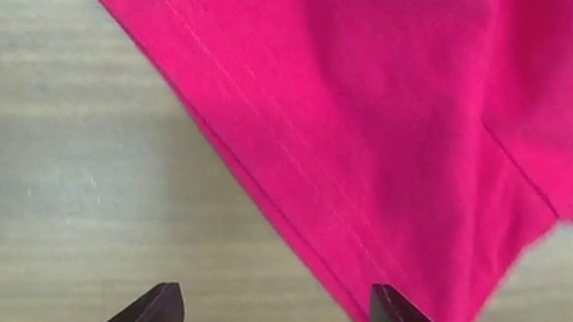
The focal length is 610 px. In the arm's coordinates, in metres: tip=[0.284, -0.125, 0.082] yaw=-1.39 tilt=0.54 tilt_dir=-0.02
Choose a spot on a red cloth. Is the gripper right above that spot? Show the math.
Red cloth: at (441, 50)
Going straight down, the gripper lands at: (259, 213)
Offset right in the picture ≈ 0.058 m
Offset up in the picture ≈ 0.055 m
Picture right, in the arm's axes = (cos(yaw), sin(yaw)) = (cos(-1.39), sin(-1.39)) = (0.180, -0.984)
Picture up, in the arm's axes = (-sin(yaw), cos(yaw)) = (0.984, 0.180)
Move = offset right × picture right + offset up × picture up = 0.058 × (0.180, -0.984) + 0.055 × (0.984, 0.180) = (0.065, -0.047) m
Target = tip + move = (0.284, -0.125) + (0.065, -0.047) = (0.349, -0.172) m
Distance to move = √(0.065² + (-0.047)²) = 0.080 m
Lined up (within 0.02 m)? 0.080 ≥ 0.02, so no
